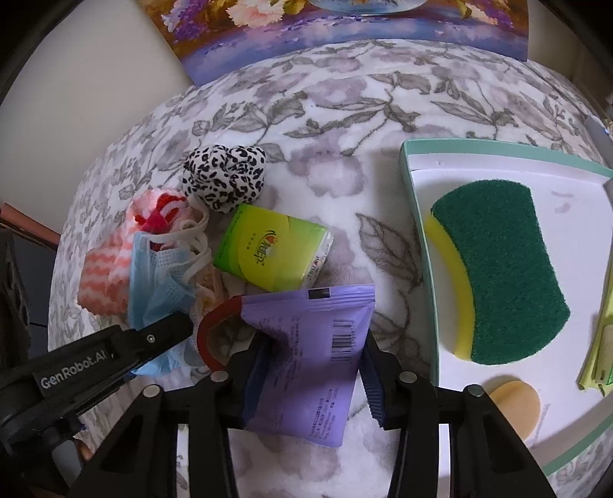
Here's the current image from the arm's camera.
If a person has spotted the mask at pixel (161, 276), is looking leftward in the picture the right advice for finding the green-and-yellow sponge at pixel (502, 268)?

No.

The green-and-yellow sponge at pixel (502, 268) would vanish from the frame earliest under a pan in which direction, right or left?

Left.

If you covered the right half of this photo with your hand, would most of the teal-rimmed white tray at pixel (421, 245) still be visible?

No.

Which has fewer pixel columns between it and the image's right edge: the mask at pixel (161, 276) or the purple packet at pixel (310, 352)?

The purple packet.

